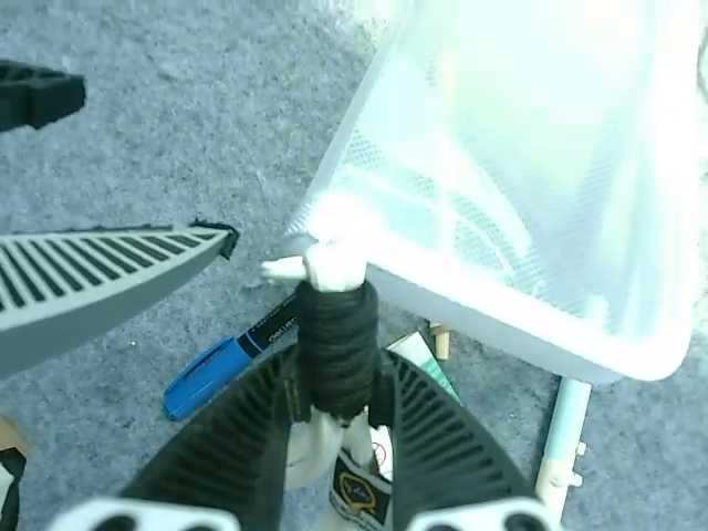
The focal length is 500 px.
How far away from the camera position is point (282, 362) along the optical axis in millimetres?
116

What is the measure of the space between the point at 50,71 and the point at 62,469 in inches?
6.35

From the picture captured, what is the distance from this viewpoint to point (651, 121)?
0.236 meters

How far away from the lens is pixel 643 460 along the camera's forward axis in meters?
0.217

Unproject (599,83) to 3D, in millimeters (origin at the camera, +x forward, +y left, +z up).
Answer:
(239, -111, 87)

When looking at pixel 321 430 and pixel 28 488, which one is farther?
pixel 28 488

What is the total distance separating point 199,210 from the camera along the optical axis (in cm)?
22.4

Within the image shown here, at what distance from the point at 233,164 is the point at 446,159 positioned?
0.097 m

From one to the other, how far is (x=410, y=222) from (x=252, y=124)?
86 millimetres

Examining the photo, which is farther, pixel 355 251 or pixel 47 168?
pixel 47 168

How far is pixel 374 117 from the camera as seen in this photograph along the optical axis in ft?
0.747

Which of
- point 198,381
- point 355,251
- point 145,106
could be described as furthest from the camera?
point 145,106

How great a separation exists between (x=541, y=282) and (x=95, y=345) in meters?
0.196

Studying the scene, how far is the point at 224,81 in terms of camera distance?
233 mm

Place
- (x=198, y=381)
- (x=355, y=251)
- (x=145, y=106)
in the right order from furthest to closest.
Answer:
1. (x=145, y=106)
2. (x=198, y=381)
3. (x=355, y=251)

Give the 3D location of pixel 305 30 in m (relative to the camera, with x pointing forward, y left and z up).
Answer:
(0.238, 0.029, 0.112)

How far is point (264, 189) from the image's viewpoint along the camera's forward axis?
22.6 centimetres

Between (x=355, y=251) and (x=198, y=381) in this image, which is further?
(x=198, y=381)

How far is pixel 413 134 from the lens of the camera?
229 millimetres

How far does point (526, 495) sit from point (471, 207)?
0.161 metres

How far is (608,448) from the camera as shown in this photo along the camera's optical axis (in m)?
0.217

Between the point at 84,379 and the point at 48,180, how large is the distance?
0.295ft

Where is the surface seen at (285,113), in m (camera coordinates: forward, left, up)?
(0.232, 0.038, 0.071)
